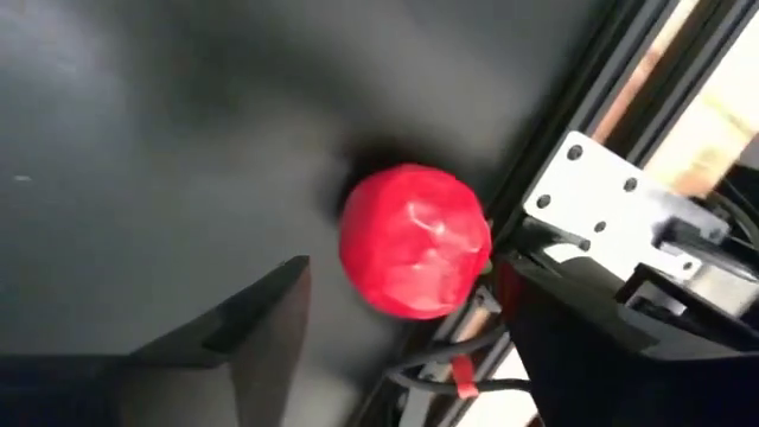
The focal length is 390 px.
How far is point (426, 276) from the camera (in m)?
0.16
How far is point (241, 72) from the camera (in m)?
0.16
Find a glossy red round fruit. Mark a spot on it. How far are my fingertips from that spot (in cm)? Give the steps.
Where the fingertips would meet: at (415, 278), depth: about 10.9 cm
Glossy red round fruit: at (415, 243), depth: about 15.7 cm
Ahead = object depth - fingertip depth = 15.7 - 10.9 = 4.8 cm
Right of the fingertips: about 0.5 cm
Down from the fingertips: about -0.6 cm
Distance = sqrt(ahead^2 + right^2 + down^2) = sqrt(4.8^2 + 0.5^2 + (-0.6)^2) = 4.9 cm
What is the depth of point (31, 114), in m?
0.15
